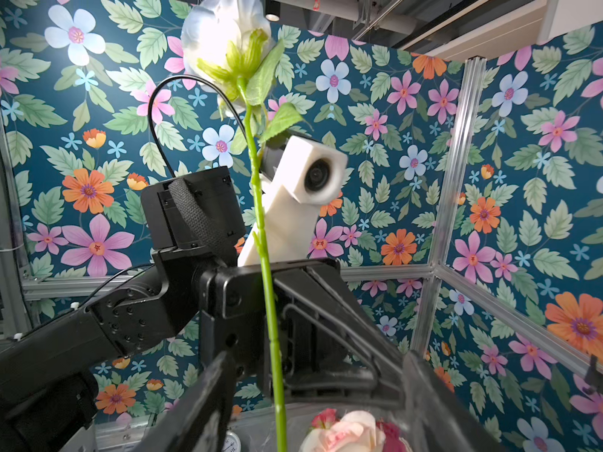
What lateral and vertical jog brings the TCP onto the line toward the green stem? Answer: 3.1 cm to the left / 1.4 cm up
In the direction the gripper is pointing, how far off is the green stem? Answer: approx. 6.7 cm
